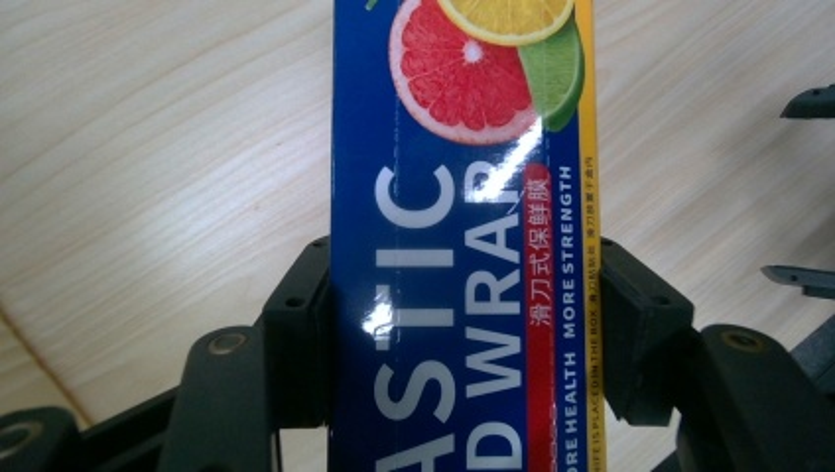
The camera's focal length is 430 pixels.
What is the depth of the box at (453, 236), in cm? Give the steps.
Physical size ≈ 5.2 cm
Edges: (331, 236), (597, 236)
Apparent size = 597 - 331 = 266 px
Distance = focal length * physical size / apparent size = 430 * 5.2 / 266 = 8.4 cm
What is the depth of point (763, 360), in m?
0.063
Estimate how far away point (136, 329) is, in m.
0.221
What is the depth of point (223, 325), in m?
0.230
